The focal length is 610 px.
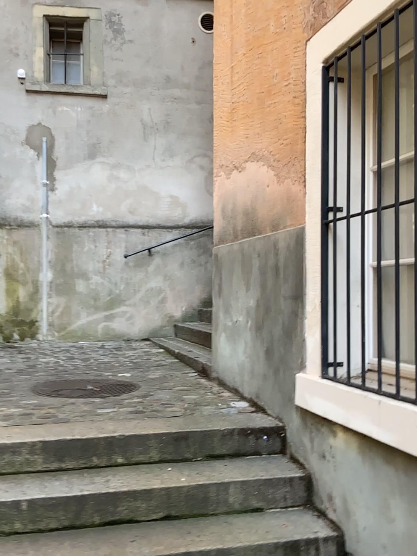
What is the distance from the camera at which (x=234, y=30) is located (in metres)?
3.95

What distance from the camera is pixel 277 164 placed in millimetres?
3219

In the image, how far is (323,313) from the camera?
2.82 m

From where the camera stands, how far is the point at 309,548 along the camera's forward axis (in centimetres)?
252

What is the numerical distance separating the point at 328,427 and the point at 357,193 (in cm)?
107

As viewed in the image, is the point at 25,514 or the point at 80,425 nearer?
the point at 25,514

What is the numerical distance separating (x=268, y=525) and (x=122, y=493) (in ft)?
2.12

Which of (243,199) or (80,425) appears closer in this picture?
(80,425)

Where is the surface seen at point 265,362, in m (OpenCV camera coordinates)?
(0.31, 0.46, 3.34)

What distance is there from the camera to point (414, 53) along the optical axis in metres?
2.40

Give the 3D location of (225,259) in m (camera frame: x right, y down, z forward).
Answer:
(0.12, -0.12, 4.07)

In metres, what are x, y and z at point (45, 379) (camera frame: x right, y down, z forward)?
(-1.11, 0.69, 4.13)

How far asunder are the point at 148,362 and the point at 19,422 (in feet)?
6.12

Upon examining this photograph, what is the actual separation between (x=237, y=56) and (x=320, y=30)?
4.09 feet

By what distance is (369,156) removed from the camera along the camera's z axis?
2.79 m

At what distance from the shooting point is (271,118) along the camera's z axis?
332 cm

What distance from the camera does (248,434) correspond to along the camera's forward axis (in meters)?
3.15

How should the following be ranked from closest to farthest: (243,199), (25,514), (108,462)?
(25,514), (108,462), (243,199)

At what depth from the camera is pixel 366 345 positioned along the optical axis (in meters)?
2.49

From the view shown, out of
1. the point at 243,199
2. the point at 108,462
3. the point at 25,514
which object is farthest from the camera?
the point at 243,199

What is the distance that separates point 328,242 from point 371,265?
0.36 metres

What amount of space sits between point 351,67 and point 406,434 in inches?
65.0
